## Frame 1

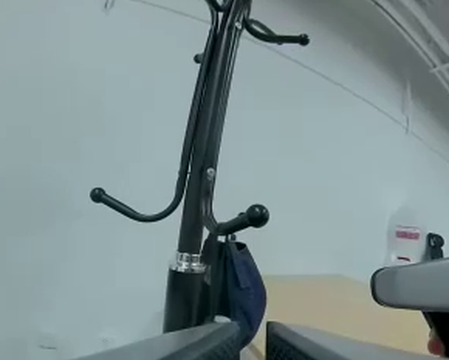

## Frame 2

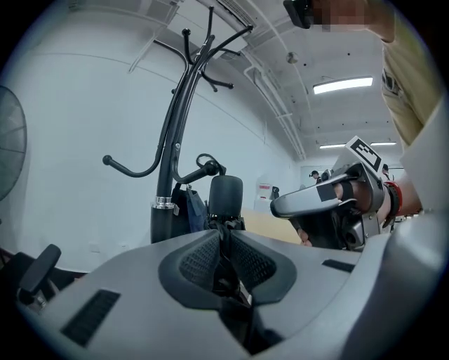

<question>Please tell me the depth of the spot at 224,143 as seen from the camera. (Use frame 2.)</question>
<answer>162.5 centimeters</answer>
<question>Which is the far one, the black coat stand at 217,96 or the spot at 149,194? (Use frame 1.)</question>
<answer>the spot at 149,194</answer>
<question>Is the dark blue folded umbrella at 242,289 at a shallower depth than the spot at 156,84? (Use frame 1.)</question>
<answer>yes</answer>
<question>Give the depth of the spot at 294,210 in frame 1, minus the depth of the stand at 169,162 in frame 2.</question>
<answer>128.7 centimeters</answer>
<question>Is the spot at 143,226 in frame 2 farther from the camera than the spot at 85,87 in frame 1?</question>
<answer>no</answer>
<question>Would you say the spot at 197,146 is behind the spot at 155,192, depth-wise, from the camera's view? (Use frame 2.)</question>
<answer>yes</answer>
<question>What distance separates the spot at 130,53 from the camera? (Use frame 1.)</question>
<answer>119.2 centimeters</answer>
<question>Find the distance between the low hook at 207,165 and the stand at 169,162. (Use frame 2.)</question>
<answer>11.4 centimeters</answer>
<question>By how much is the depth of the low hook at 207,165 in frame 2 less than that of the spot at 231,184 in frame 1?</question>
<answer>119.5 centimeters</answer>
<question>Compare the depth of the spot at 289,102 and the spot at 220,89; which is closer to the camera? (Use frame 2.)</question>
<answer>the spot at 220,89</answer>
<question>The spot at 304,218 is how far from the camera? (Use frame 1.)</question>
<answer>151.7 centimeters</answer>
